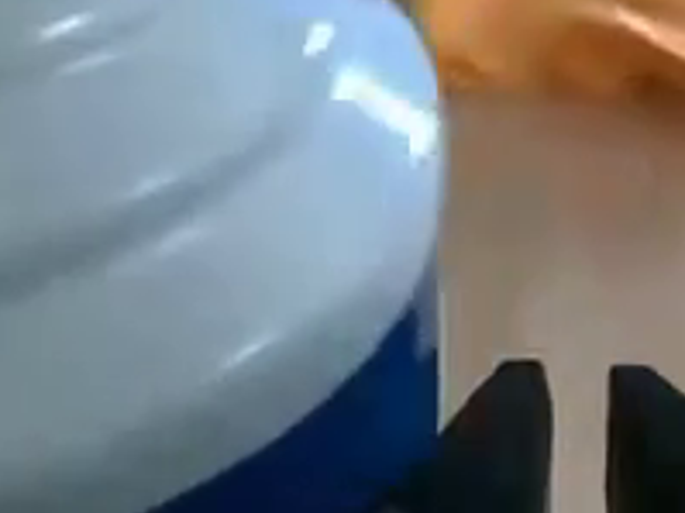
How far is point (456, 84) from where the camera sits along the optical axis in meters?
0.359

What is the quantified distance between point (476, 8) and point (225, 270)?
30.7 cm

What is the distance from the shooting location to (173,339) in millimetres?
77

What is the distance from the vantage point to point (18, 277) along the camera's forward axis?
0.246 ft

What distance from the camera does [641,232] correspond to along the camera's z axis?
313 mm

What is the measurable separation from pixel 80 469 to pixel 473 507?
0.084 feet

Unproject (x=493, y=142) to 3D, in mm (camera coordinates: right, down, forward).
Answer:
(47, -35, 341)

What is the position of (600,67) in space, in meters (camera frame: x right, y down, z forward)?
(0.084, -0.062, 0.354)

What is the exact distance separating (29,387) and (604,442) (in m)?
0.046

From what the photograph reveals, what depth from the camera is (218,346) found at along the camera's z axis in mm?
78

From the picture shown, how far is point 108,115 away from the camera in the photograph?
77 millimetres

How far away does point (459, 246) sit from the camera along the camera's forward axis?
307mm

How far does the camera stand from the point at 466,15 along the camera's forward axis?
0.369 metres

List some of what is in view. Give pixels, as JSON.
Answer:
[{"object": "cap", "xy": [290, 380]}]
